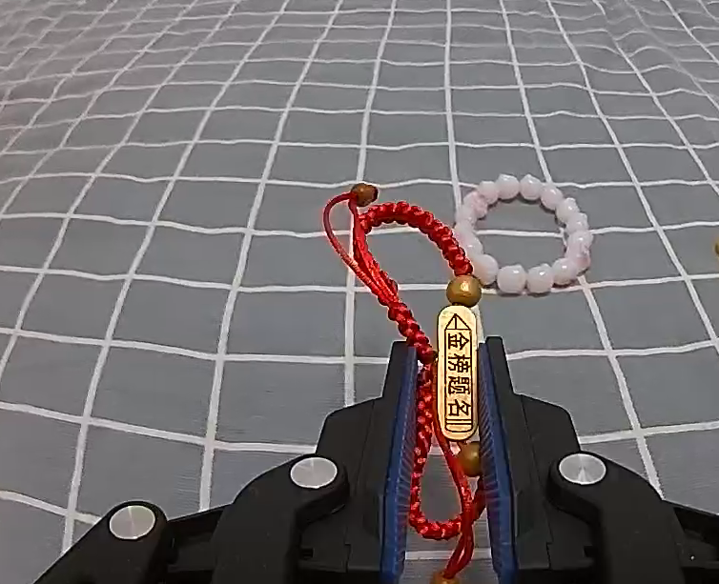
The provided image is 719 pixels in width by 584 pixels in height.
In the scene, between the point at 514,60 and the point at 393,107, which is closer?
the point at 393,107

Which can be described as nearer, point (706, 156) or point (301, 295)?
point (301, 295)

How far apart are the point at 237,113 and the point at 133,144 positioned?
6.8cm

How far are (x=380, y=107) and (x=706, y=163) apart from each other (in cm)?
20.5

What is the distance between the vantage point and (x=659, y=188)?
0.929 ft

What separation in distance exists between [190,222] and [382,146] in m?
0.115

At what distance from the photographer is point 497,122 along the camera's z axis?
33.4 cm

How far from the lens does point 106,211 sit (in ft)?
0.931

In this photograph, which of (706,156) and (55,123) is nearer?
(706,156)

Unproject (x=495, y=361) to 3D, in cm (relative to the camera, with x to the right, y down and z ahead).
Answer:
(2.5, 1.3, 10.9)

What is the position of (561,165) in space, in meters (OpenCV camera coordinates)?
(0.110, -0.069, 0.302)

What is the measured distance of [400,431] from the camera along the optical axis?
93 millimetres

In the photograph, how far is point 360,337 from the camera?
0.227 metres

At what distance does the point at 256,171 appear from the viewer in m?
0.306

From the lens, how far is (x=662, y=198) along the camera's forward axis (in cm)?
27.7

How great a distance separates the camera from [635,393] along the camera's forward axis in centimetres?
19.9

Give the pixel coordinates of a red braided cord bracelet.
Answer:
(438, 359)

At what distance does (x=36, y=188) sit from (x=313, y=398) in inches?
8.54
